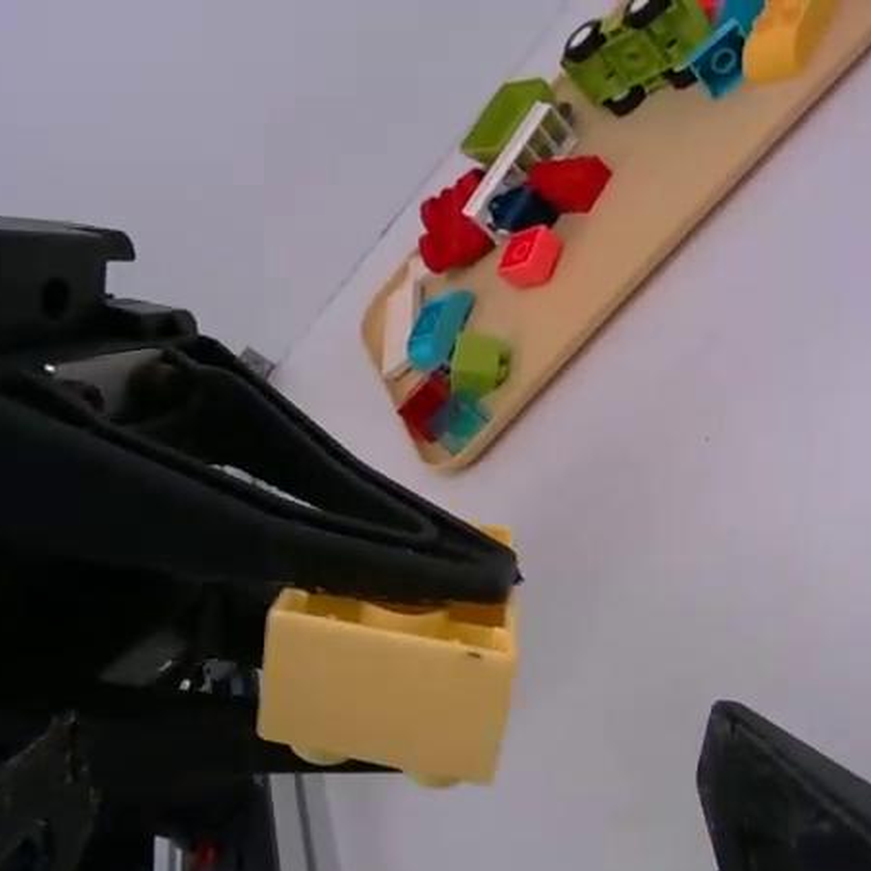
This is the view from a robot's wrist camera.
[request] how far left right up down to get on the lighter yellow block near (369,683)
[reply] Left: 0.003 metres / up: 0.007 metres.
